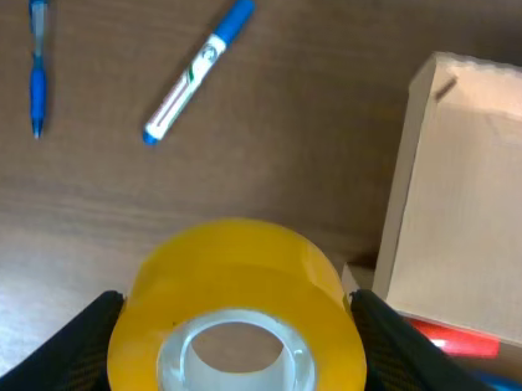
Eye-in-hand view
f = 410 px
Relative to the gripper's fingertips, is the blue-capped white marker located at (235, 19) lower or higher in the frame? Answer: Higher.
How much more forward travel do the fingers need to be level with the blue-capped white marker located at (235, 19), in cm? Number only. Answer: 26.4
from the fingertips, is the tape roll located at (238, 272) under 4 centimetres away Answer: Yes.
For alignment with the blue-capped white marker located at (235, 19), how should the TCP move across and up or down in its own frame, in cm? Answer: left by 0.6; up by 3.9
